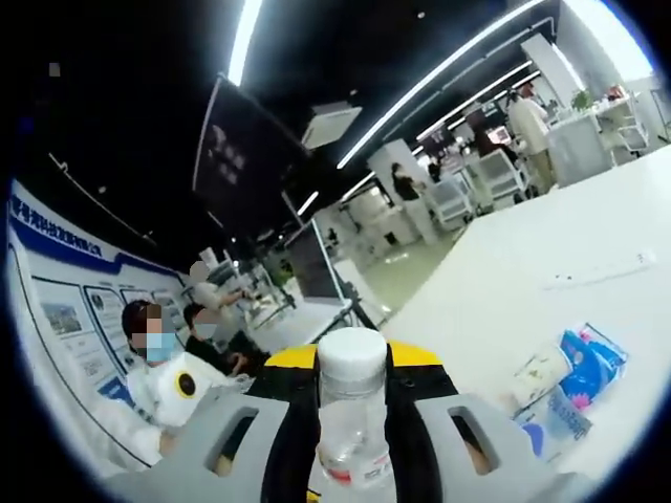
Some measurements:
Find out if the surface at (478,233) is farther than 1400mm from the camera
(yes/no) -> no
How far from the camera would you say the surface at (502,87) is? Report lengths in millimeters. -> 3394mm
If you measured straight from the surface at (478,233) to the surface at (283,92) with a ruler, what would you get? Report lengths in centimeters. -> 264.0cm
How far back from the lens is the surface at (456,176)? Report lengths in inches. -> 116.5in
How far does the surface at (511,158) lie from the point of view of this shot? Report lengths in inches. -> 75.8in
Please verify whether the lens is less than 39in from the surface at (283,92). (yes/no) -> no
